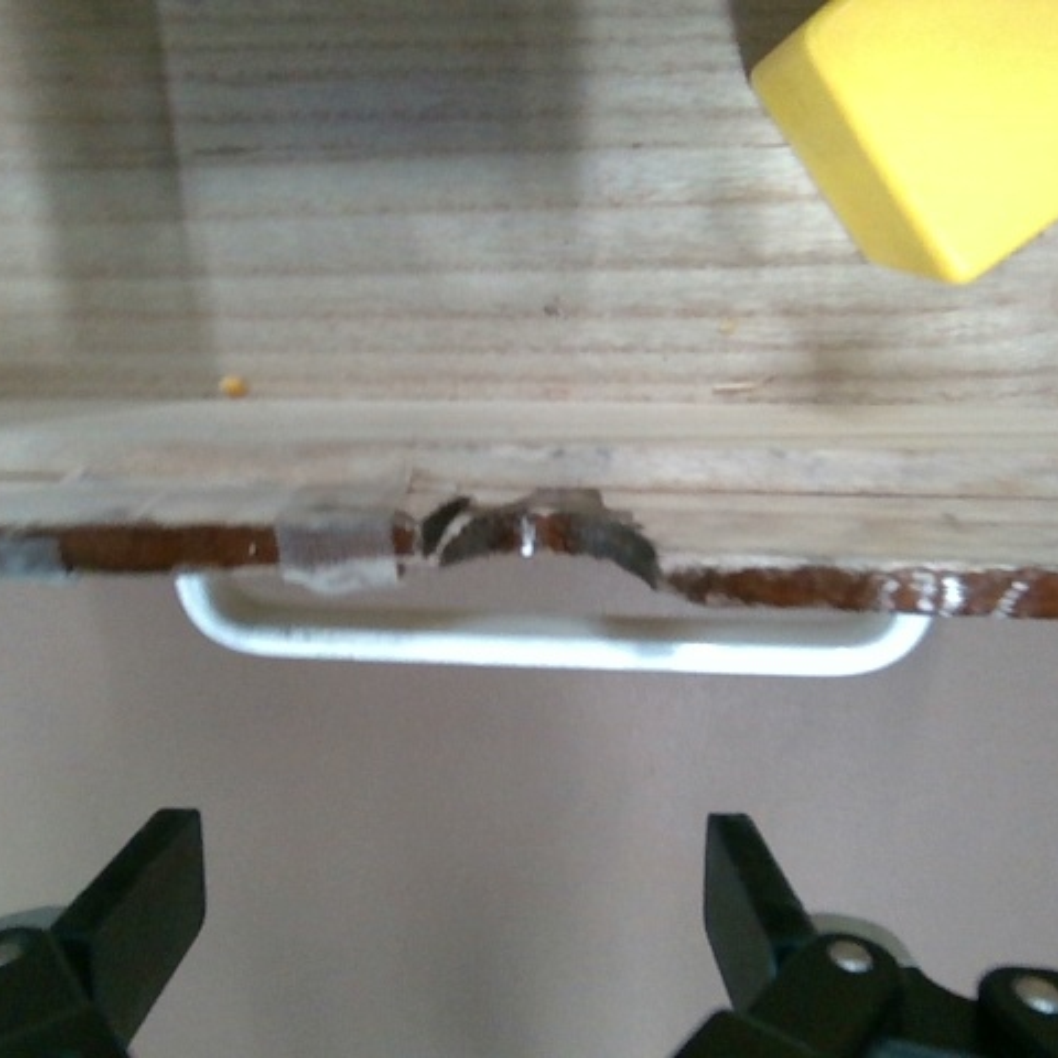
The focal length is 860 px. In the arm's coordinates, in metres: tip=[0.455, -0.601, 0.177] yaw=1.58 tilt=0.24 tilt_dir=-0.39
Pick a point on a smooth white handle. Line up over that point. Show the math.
Smooth white handle: pixel (752, 644)
Going straight down, the gripper lands at: (524, 551)
Offset right in the picture: about 0.061 m
Offset up in the picture: about 0.027 m (measured in the arm's xy plane; from this camera angle, the point appears below the landing spot)
Picture right, in the arm's axes = (cos(yaw), sin(yaw)) = (cos(1.58), sin(1.58)) = (-0.009, 1.000)
Picture up, in the arm's axes = (-sin(yaw), cos(yaw)) = (-1.000, -0.009)
Move = offset right * picture right + offset up * picture up = 0.061 * (-0.009, 1.000) + 0.027 * (-1.000, -0.009) = (-0.028, 0.061) m
Goal = tip + move = (0.455, -0.601) + (-0.028, 0.061) = (0.427, -0.540) m
Length of the move = sqrt((-0.028)^2 + 0.061^2) = 0.067 m
Lined up before moving (within 0.02 m)? 0.067 >= 0.02, so no
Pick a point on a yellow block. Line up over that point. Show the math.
Yellow block: pixel (953, 122)
Going straight down, the gripper lands at: (524, 551)
Offset right in the picture: about 0.080 m
Offset up in the picture: about 0.128 m
Picture right, in the arm's axes = (cos(yaw), sin(yaw)) = (cos(1.58), sin(1.58)) = (-0.009, 1.000)
Picture up, in the arm's axes = (-sin(yaw), cos(yaw)) = (-1.000, -0.009)
Move = offset right * picture right + offset up * picture up = 0.080 * (-0.009, 1.000) + 0.128 * (-1.000, -0.009) = (-0.129, 0.079) m
Goal = tip + move = (0.455, -0.601) + (-0.129, 0.079) = (0.326, -0.522) m
Length of the move = sqrt((-0.129)^2 + 0.079^2) = 0.151 m
Lined up before moving (within 0.02 m)? 0.151 >= 0.02, so no
